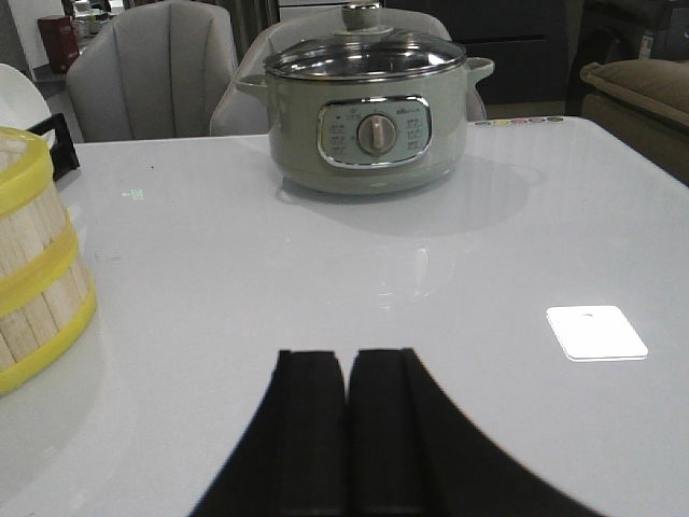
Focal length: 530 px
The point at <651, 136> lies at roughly 51 in from the camera.
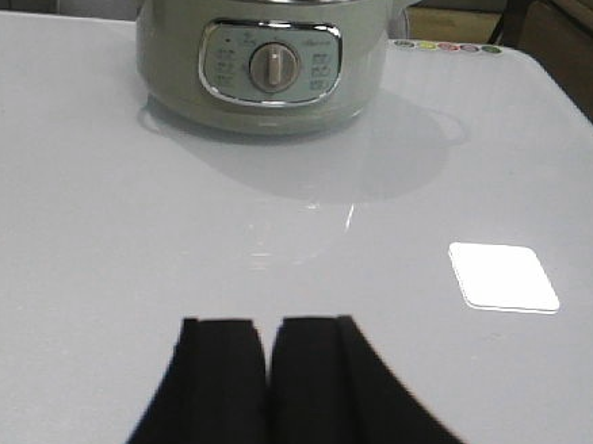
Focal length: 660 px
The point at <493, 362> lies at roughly 17 in from the camera.
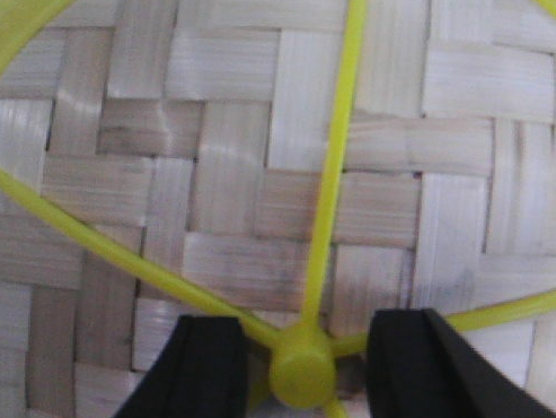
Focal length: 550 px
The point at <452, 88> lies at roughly 5 in from the camera.
